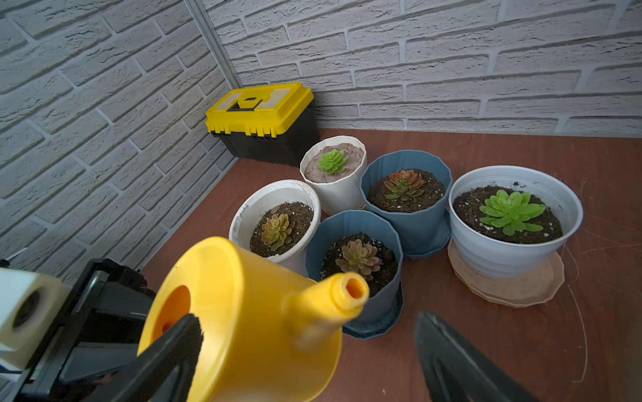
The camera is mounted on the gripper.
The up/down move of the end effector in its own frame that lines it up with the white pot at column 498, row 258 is 105 mm down.
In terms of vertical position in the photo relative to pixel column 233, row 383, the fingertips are further up.
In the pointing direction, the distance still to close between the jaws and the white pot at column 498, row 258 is 164 mm.
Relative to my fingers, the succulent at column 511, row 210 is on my right.
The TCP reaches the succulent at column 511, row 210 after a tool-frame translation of 258 mm right, 55 mm down and 192 mm forward.
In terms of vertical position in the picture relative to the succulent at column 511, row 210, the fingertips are further down.
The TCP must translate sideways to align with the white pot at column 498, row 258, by 239 mm right.
